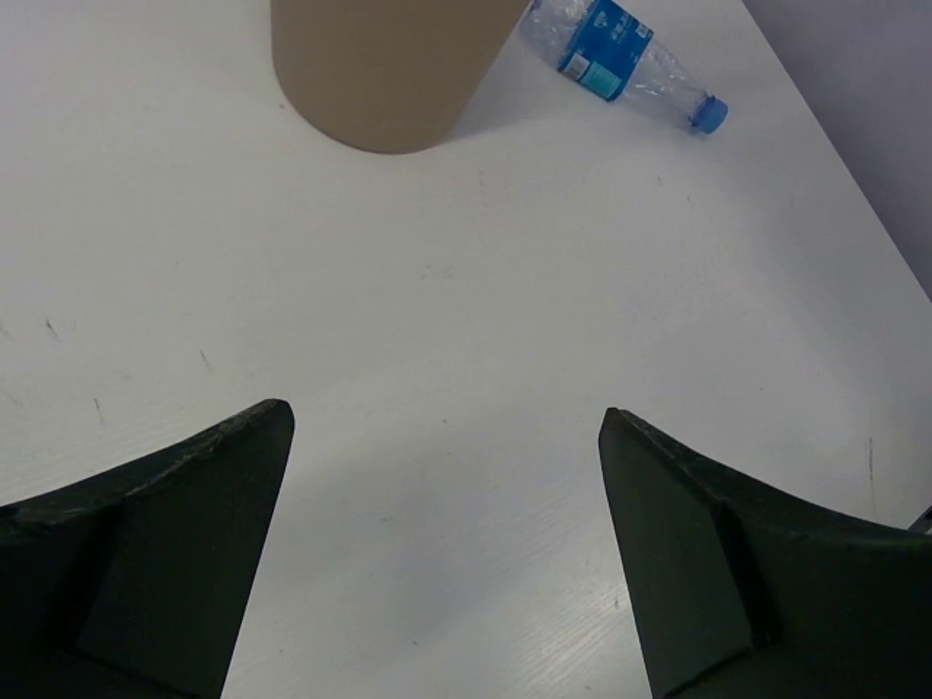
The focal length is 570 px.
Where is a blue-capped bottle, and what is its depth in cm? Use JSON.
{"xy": [590, 40], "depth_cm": 53.1}
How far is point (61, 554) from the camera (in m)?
0.067
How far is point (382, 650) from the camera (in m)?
0.345
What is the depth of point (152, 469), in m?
0.096
